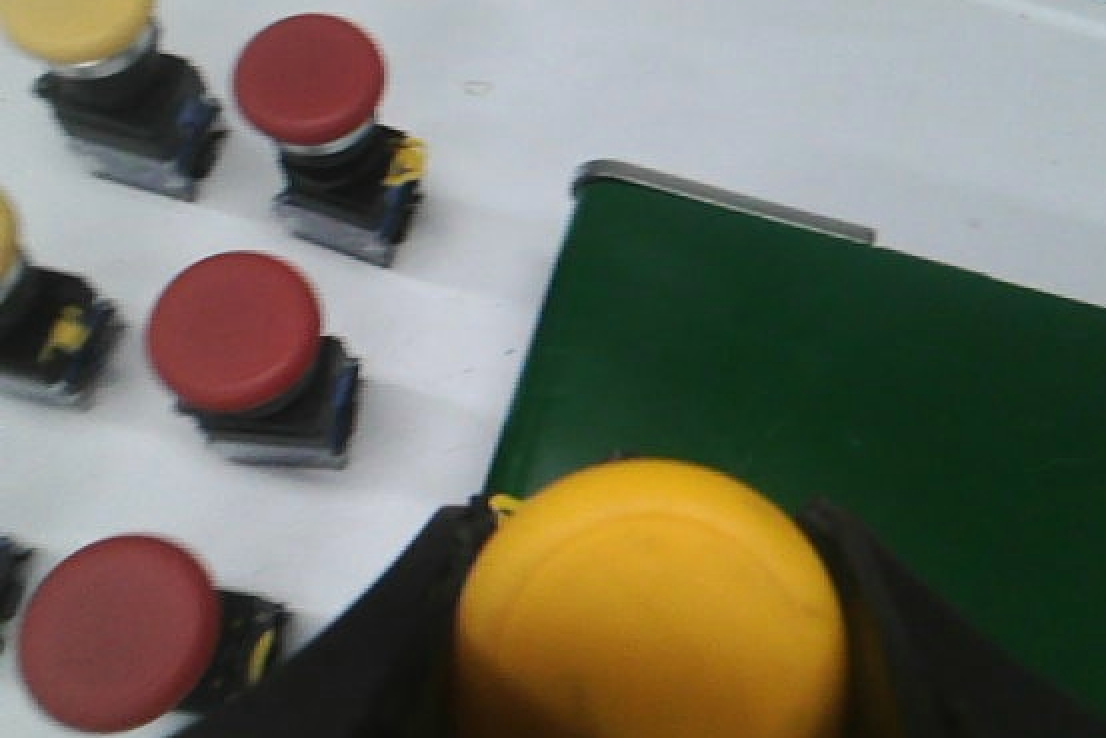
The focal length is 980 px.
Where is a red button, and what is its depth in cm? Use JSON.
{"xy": [123, 623], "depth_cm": 19.9}
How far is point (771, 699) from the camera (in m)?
0.095
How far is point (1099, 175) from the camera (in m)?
0.360
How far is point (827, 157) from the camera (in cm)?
34.8
